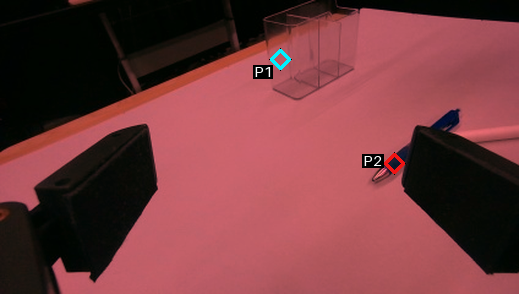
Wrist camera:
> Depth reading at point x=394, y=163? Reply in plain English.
Depth: 248 millimeters.
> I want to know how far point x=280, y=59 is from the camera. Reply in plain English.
I'd say 368 millimeters.
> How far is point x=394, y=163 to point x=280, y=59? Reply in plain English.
Somewhere around 206 millimeters.
